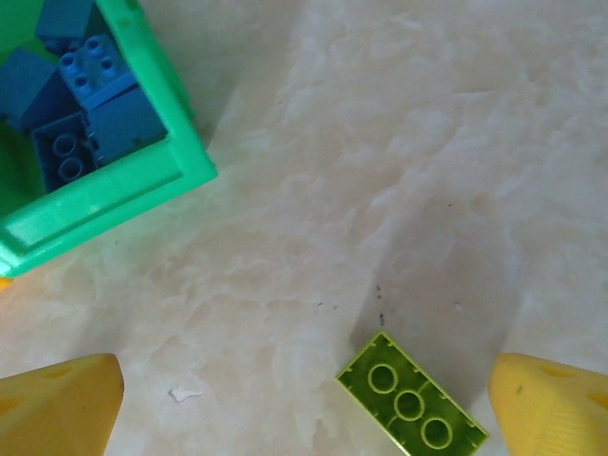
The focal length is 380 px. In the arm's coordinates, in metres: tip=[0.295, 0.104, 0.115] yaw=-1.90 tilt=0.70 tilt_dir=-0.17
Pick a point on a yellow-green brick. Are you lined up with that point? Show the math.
Yellow-green brick: at (410, 405)
Going straight down, the gripper lands at: (332, 346)
Offset right in the picture ≈ 0.037 m
Offset up in the picture ≈ -0.025 m
Picture right, in the arm's axes = (cos(yaw), sin(yaw)) = (cos(-1.90), sin(-1.90)) = (-0.323, -0.946)
Picture up, in the arm's axes = (-sin(yaw), cos(yaw)) = (0.946, -0.323)
Move = offset right × picture right + offset up × picture up = 0.037 × (-0.323, -0.946) + (-0.025) × (0.946, -0.323) = (-0.036, -0.027) m
Target = tip + move = (0.295, 0.104) + (-0.036, -0.027) = (0.259, 0.077) m
Distance to move = √((-0.036)² + (-0.027)²) = 0.045 m
Lined up (within 0.02 m)? 0.045 ≥ 0.02, so no
